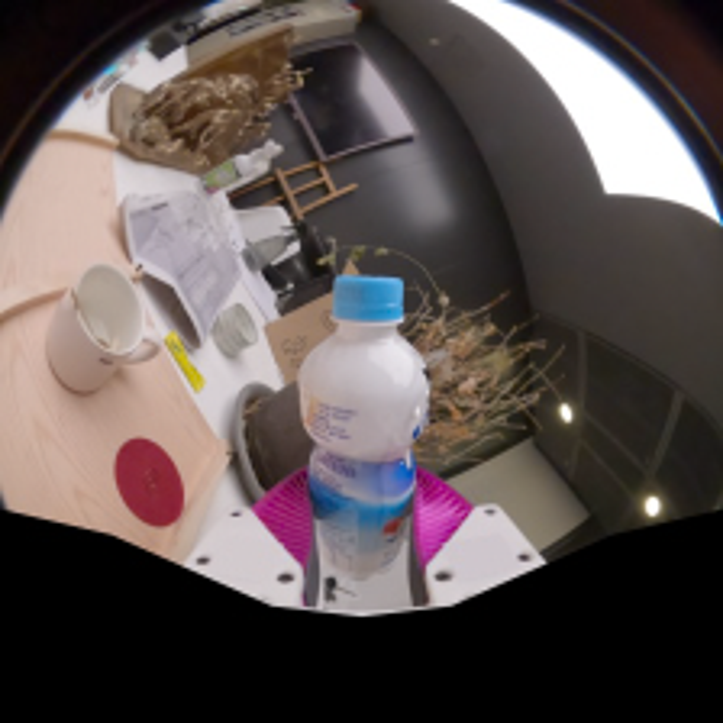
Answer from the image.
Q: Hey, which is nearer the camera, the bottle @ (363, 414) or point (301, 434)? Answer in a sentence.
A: Depth-wise, of the bottle @ (363, 414) and point (301, 434), the nearer is the bottle @ (363, 414).
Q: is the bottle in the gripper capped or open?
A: capped
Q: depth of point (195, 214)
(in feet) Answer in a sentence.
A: Point (195, 214) is at a depth of 1.6 ft.
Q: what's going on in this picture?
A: a gripper with magenta fingers is holding a white and blue plastic bottle near a cluttered table with a mug, papers and dried plants.
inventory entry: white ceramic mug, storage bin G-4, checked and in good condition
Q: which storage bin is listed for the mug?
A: bin G-4
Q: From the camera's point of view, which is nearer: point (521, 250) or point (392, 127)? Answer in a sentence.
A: Comparing how far point (521, 250) and point (392, 127) are from the camera, the nearer is point (392, 127).
